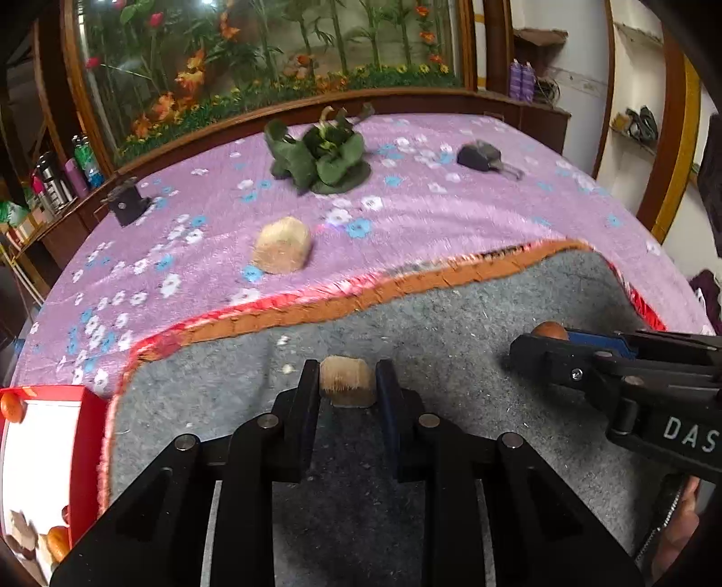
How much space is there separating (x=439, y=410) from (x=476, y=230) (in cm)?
15.3

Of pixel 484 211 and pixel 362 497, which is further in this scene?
pixel 484 211

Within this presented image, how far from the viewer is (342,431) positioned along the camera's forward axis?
117mm

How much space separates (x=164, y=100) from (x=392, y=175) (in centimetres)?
120.5

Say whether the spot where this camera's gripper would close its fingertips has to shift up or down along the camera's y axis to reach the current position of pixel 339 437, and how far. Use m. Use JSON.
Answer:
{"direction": "down", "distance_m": 0.029}

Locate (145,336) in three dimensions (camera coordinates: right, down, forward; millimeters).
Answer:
(-156, 32, 174)

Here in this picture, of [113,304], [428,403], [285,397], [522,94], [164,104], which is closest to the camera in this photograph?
[285,397]

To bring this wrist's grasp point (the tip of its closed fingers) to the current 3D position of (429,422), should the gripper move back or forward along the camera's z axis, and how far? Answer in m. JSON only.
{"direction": "back", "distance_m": 0.055}

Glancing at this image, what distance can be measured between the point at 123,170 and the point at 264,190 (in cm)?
121.2

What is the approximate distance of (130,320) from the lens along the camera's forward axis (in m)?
0.19

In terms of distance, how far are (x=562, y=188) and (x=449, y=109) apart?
1.07 metres

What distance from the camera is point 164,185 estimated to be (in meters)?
0.42

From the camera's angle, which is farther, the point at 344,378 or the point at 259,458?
the point at 344,378

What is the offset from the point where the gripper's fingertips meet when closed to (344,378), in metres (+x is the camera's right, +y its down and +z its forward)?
(-0.001, -0.003, -0.024)

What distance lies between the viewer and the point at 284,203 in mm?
274

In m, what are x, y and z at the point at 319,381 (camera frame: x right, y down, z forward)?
(-0.011, 0.034, 0.108)

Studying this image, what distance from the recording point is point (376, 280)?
0.553ft

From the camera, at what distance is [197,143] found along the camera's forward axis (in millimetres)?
938

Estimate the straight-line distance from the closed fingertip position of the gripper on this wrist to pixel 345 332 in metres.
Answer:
0.03

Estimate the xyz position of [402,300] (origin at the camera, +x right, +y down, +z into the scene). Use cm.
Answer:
(3.2, 0.3, 15.8)

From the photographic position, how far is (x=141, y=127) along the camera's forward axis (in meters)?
0.84

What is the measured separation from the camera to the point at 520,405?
0.11 meters

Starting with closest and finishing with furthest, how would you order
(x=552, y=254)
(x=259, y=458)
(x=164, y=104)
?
(x=259, y=458) < (x=552, y=254) < (x=164, y=104)

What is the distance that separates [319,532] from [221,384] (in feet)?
0.30

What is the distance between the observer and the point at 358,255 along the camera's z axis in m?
0.20

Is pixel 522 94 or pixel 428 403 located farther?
pixel 522 94

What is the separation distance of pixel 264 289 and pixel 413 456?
0.486 feet
